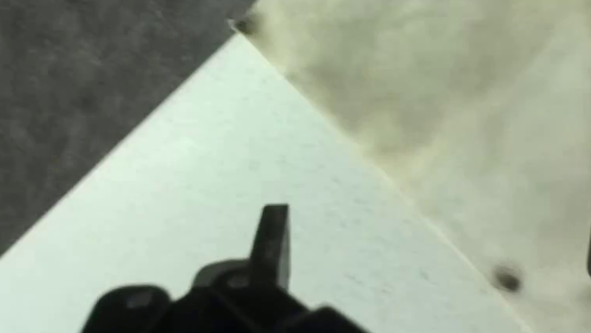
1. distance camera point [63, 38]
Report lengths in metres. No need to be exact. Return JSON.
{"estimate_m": 1.96}
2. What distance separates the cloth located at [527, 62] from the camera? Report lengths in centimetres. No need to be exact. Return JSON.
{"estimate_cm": 26}
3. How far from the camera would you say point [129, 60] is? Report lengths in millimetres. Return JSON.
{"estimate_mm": 1820}
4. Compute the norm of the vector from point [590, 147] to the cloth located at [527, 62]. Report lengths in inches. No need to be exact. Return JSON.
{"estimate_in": 2}
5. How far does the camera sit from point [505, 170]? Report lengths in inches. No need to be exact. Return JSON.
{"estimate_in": 11}
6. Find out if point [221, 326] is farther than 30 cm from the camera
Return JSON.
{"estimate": false}
